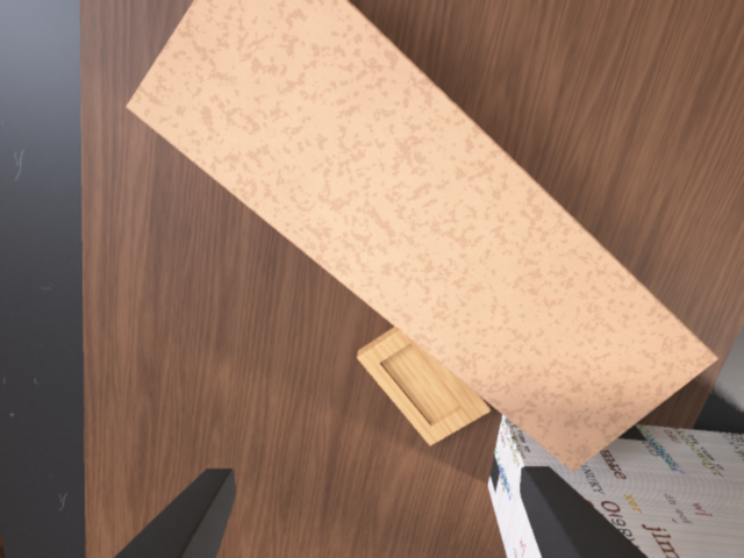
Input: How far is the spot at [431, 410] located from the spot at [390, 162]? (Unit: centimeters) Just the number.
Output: 16.5
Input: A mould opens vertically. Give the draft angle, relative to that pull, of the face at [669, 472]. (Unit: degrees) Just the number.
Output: 0
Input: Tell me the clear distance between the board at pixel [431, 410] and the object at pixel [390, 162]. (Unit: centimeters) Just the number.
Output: 0.5
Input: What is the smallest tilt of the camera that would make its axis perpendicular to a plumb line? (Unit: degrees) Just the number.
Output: 71
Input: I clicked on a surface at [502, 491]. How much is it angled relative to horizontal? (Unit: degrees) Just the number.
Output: 90
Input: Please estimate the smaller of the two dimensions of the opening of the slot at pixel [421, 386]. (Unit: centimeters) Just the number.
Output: 2.2
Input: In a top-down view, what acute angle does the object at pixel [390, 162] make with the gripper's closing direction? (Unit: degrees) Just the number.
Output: 42
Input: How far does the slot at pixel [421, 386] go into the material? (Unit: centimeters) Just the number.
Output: 0.4
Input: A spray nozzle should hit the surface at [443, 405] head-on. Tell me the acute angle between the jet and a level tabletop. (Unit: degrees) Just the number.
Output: 90
